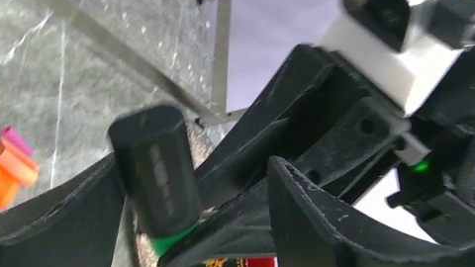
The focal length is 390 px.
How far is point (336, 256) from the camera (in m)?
0.067
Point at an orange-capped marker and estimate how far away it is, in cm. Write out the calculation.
Pixel: (6, 154)
Endpoints: (8, 172), (23, 154)
Size in the image = sqrt((23 - 8)^2 + (172 - 154)^2) = 23 px
Physical size ≈ 1.8 cm
Depth = focal length * physical size / size in the image = 390 * 1.8 / 23 = 30.5 cm
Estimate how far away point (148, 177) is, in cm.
12.9
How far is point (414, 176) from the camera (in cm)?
27.0
